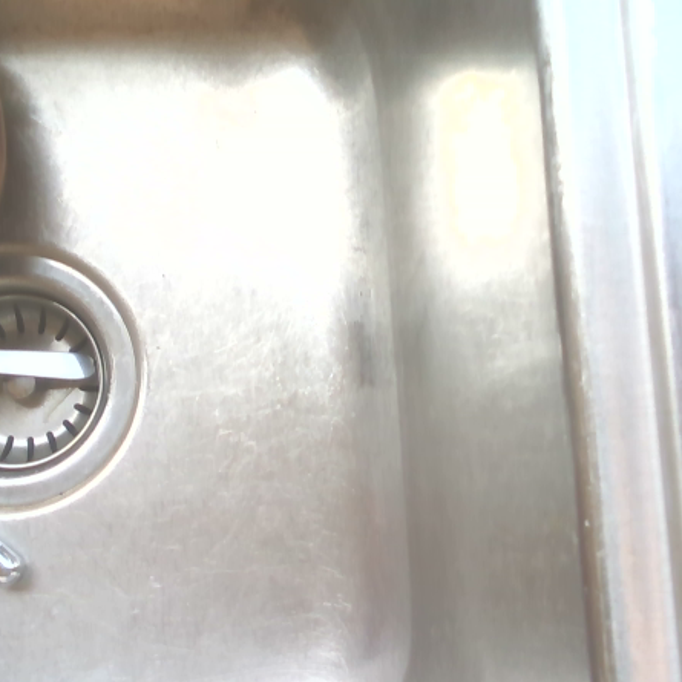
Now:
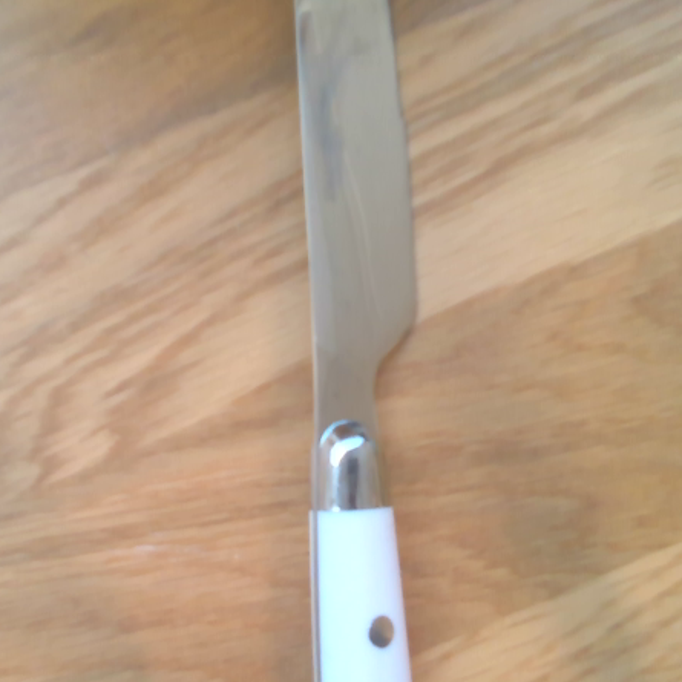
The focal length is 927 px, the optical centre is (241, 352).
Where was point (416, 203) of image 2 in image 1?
out of view
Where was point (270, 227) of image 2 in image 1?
out of view
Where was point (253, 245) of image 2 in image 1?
out of view
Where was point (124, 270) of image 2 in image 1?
out of view
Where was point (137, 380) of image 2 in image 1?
out of view
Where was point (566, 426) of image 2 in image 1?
out of view
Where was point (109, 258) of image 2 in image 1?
out of view
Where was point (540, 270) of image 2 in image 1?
out of view
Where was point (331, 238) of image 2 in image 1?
out of view
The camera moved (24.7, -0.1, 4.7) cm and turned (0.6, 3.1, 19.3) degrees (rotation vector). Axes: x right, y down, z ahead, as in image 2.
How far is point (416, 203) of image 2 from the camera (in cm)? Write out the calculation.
Same point in image 1: out of view, so can't triangulate
Depth by eye: about 16.1 cm
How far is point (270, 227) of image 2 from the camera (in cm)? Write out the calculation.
Same point in image 1: out of view, so can't triangulate
Depth by eye: about 16.1 cm
